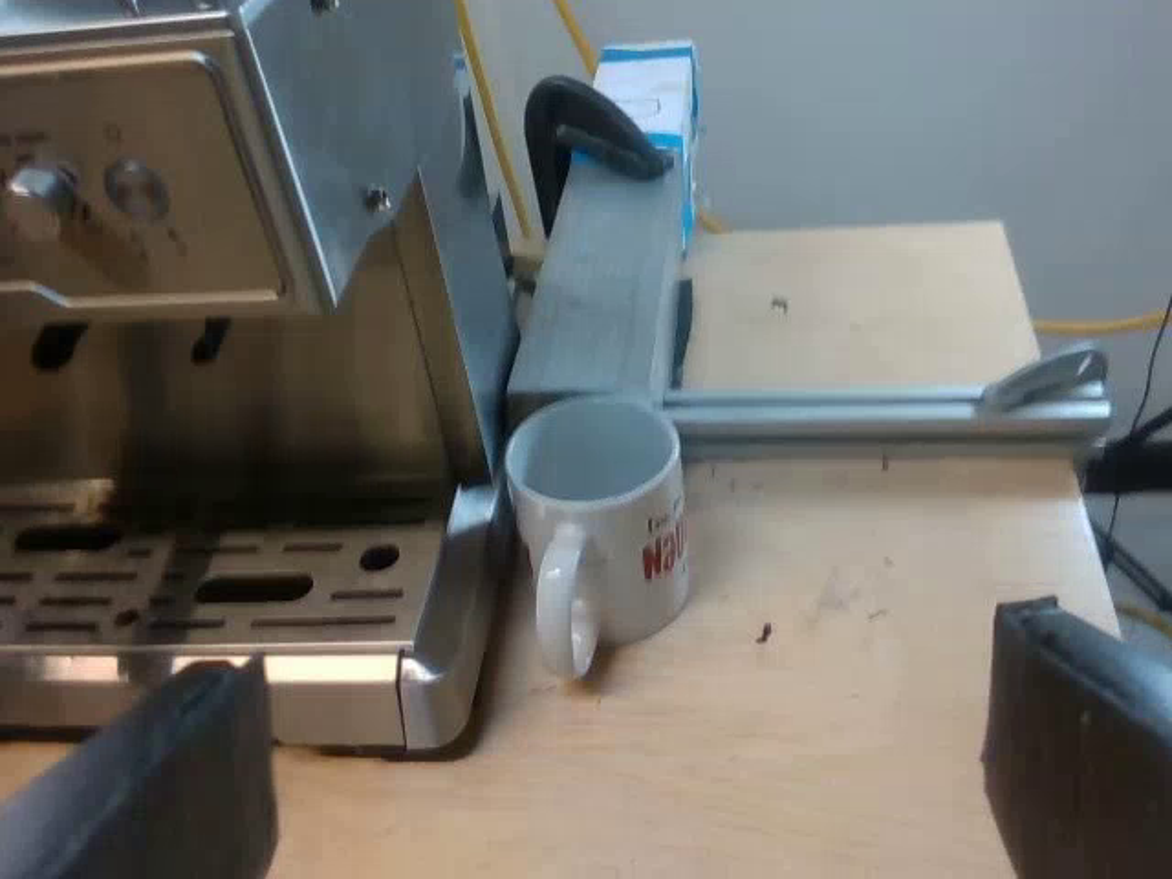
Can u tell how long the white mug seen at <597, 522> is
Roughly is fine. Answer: 5in
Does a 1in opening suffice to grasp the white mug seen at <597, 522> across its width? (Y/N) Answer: N
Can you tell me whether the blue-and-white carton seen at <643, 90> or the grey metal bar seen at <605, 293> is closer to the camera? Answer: the grey metal bar
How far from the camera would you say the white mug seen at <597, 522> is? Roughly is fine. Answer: 19in
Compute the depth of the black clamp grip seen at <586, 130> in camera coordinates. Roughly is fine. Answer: 31in
